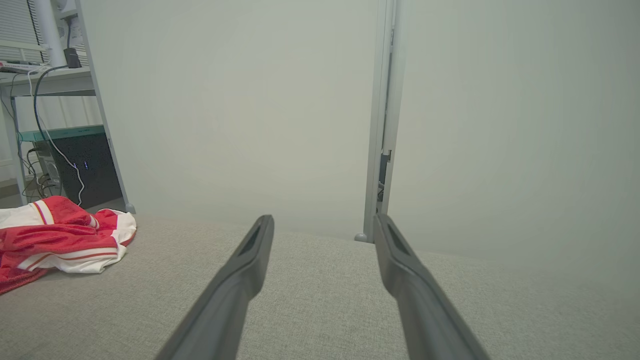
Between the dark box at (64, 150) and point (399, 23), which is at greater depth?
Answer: the dark box at (64, 150)
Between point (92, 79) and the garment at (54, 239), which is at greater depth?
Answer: point (92, 79)
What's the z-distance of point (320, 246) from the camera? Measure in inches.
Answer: 18.2 inches
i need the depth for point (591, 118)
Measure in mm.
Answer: 526 millimetres
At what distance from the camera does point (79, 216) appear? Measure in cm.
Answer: 42.1 centimetres
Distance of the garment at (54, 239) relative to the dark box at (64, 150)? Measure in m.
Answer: 1.501 metres
